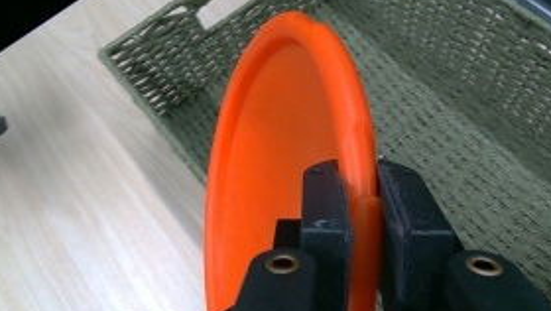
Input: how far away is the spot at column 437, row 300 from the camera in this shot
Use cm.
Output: About 7.2 cm.
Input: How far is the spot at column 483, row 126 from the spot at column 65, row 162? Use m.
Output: About 0.428 m.
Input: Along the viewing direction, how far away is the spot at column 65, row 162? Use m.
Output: About 0.473 m.
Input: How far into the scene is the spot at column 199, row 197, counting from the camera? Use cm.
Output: About 42.4 cm.
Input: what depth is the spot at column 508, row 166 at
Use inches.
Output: About 14.7 in.
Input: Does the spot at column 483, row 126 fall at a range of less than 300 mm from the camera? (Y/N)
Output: N.
